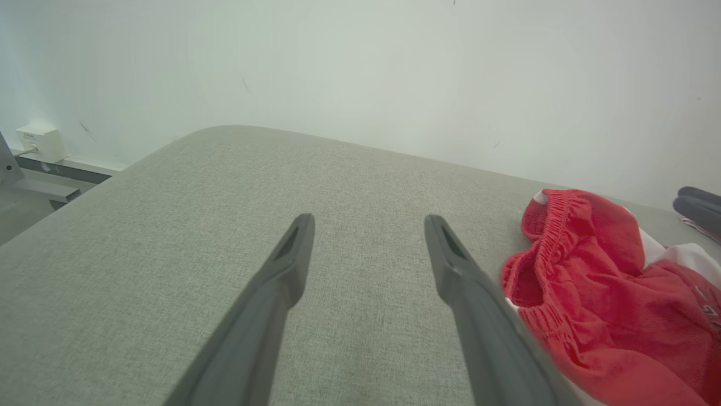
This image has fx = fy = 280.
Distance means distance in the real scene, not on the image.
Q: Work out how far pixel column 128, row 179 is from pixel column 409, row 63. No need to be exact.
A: 50cm.
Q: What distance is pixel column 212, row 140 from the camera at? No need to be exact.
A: 41cm.
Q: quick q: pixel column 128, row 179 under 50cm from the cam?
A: Yes.
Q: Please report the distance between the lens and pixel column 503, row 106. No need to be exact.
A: 58cm.
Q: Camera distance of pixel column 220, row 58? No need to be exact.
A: 57cm.
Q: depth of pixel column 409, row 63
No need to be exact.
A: 55cm.
